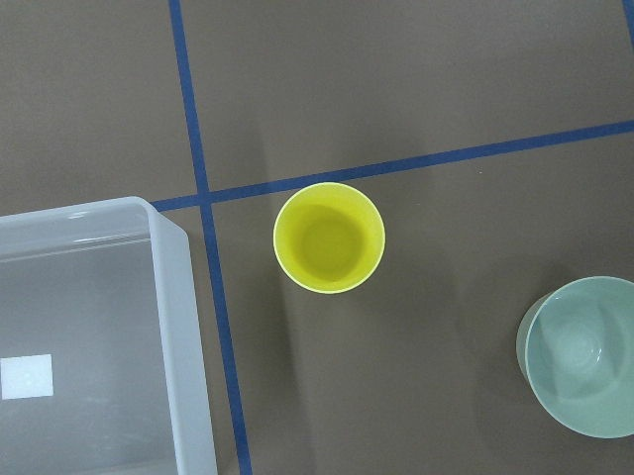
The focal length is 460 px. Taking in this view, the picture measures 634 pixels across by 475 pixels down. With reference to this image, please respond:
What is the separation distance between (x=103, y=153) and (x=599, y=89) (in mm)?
441

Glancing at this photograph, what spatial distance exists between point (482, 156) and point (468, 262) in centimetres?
9.3

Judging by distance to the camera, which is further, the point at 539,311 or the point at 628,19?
the point at 628,19

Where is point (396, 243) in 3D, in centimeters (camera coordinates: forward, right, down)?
(39.8, 6.8, 0.3)

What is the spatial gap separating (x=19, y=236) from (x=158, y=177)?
0.116 metres

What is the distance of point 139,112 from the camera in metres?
0.410

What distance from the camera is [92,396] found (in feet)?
1.291

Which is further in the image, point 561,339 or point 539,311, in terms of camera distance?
point 561,339

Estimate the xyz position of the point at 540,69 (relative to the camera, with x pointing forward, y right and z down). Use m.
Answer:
(0.405, 0.196, -0.150)

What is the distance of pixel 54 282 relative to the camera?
40.1cm

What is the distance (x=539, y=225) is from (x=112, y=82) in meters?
0.396

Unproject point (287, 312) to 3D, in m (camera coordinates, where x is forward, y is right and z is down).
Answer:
(0.396, -0.026, 0.062)

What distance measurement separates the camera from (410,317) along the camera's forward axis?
394 millimetres

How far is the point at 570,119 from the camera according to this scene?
40.1 cm

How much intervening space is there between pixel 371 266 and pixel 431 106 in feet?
0.545

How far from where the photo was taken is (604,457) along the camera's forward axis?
0.384 meters

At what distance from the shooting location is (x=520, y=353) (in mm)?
377

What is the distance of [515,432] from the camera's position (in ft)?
1.266

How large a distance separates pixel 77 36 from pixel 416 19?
0.306 metres

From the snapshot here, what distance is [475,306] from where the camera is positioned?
15.48 inches
